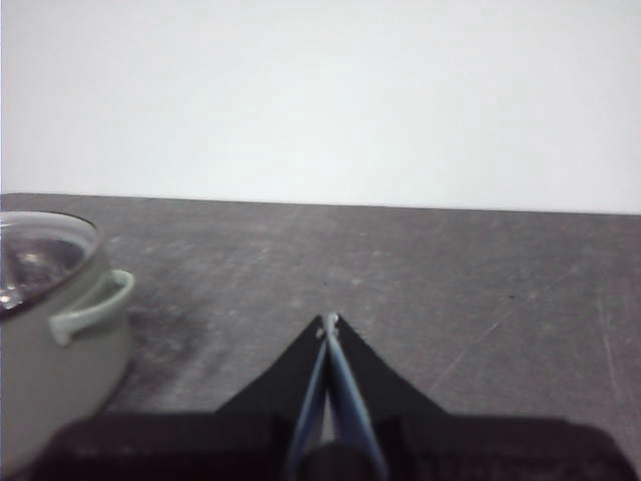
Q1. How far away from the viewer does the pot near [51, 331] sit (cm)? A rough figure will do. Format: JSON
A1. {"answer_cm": 31}

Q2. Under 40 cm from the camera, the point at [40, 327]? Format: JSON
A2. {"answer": true}

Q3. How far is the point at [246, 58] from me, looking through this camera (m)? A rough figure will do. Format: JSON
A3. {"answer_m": 0.75}

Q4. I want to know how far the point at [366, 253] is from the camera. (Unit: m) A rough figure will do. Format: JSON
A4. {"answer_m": 0.65}

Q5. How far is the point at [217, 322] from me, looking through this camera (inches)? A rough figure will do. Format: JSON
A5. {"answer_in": 20}

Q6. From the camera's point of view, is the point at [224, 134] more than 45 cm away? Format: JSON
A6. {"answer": true}

